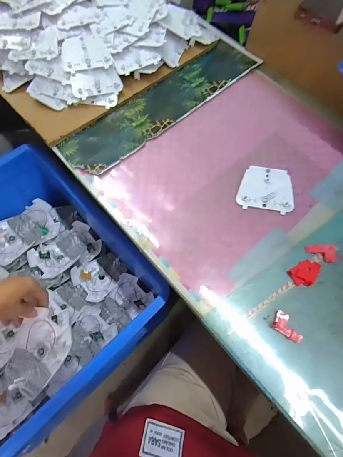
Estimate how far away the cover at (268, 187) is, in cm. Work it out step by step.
Endpoints: (235, 197), (293, 197)
Real size ≈ 8.9 cm
Apparent size = 293 − 235 = 58 px
Focal length ≈ 250 px
Depth = focal length × real size / apparent size = 250 × 8.9 / 58 = 38.4 cm
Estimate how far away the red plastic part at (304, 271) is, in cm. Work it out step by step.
Endpoints: (287, 272), (320, 272)
Real size ≈ 4.4 cm
Apparent size = 320 − 287 = 33 px
Depth = focal length × real size / apparent size = 250 × 4.4 / 33 = 33.3 cm
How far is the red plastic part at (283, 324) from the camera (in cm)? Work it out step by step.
Endpoints: (274, 318), (302, 338)
Real size ≈ 4.3 cm
Apparent size = √((302 − 274)² + (338 − 318)²) = 34 px
Depth = focal length × real size / apparent size = 250 × 4.3 / 34 = 31.6 cm
